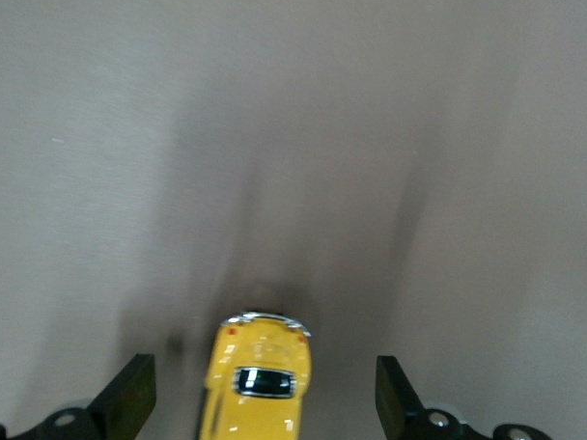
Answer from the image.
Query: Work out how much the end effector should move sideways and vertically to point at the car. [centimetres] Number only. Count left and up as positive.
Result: [0.4, -0.4]
